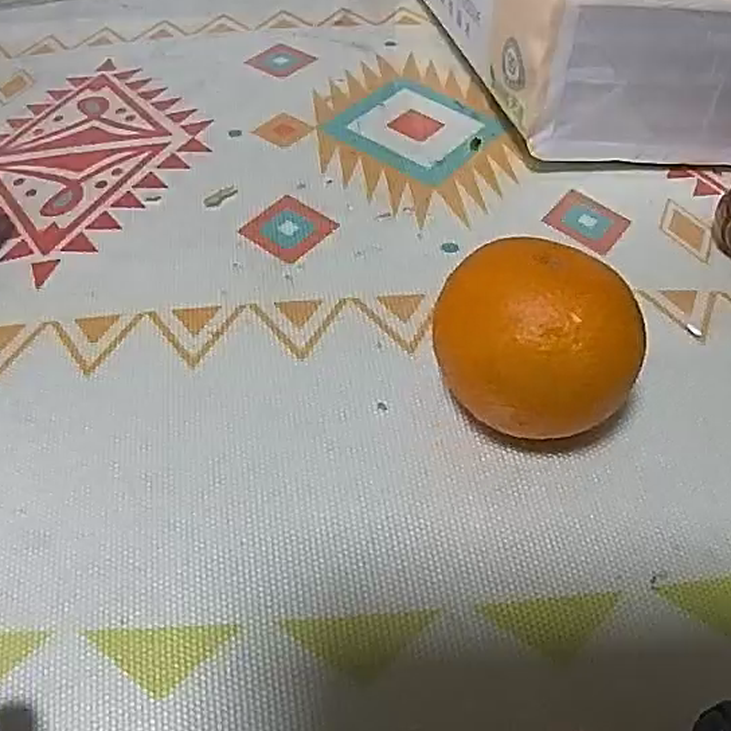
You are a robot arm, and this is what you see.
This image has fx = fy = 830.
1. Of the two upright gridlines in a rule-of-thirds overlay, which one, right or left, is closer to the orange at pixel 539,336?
right
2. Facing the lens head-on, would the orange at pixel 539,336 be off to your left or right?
left
